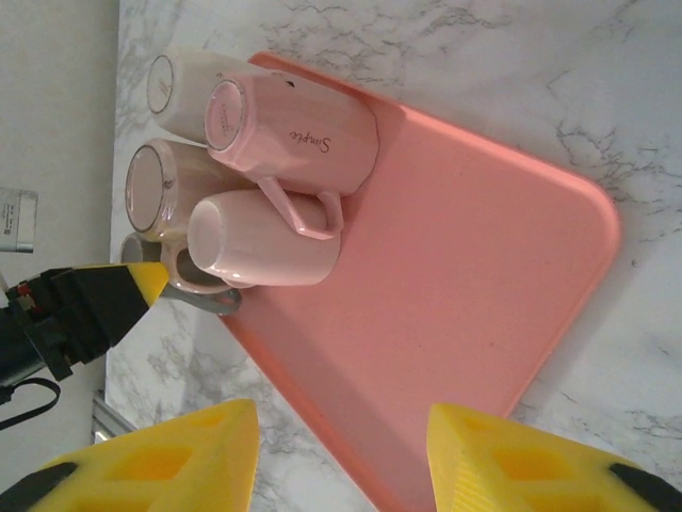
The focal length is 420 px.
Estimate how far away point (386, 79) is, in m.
0.33
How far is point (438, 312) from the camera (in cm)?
29.0
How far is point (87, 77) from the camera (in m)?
0.71
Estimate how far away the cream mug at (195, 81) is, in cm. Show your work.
Actual span ≈ 7.5 cm
Edges: (161, 127), (216, 53)
Span in the image = √((216 - 161)² + (127 - 53)²) = 92 px
Distance = focal length × actual span / span in the image = 420 × 7.5 / 92 = 34.2 cm
